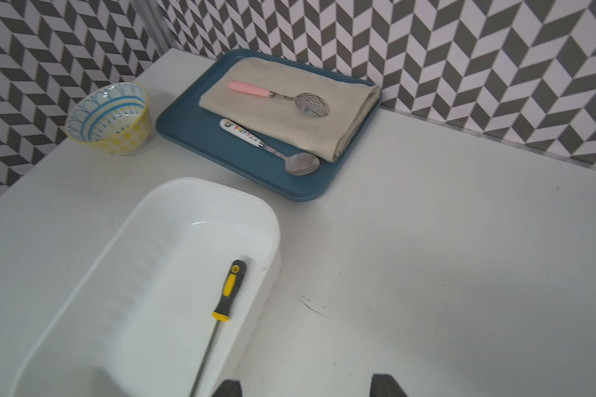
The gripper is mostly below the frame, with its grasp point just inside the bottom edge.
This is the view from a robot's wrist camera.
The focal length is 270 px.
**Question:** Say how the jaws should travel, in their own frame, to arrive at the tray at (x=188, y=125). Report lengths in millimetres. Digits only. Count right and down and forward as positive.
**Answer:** -155, -37, 380

